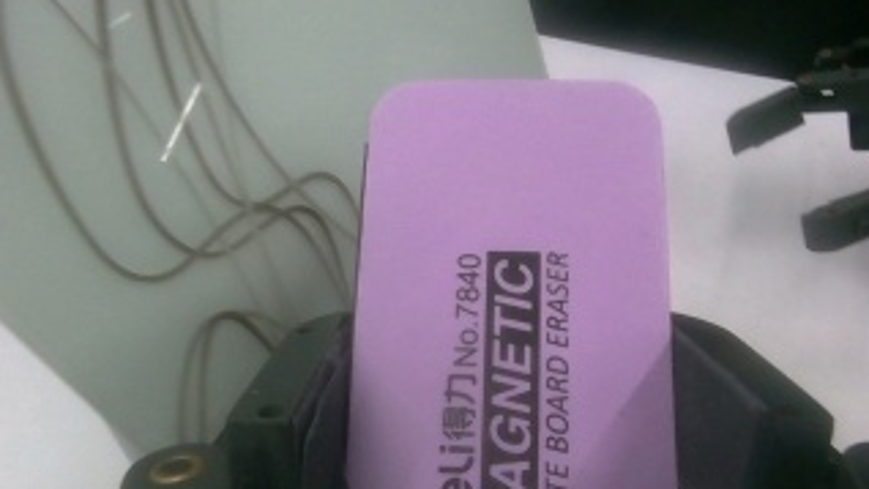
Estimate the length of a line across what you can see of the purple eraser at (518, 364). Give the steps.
Physical size ≈ 4.7 cm
Endpoints: (353, 364), (668, 364)
Size in pixels = 668 - 353 = 315 px
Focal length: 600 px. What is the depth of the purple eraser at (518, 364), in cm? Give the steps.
Depth = focal length × physical size / size in pixels = 600 × 4.7 / 315 = 9.0 cm
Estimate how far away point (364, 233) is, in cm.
9.2
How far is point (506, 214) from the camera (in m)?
0.092
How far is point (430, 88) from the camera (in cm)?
9.7
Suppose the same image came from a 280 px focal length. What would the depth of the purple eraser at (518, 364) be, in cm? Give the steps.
Depth = focal length × physical size / size in pixels = 280 × 4.7 / 315 = 4.2 cm
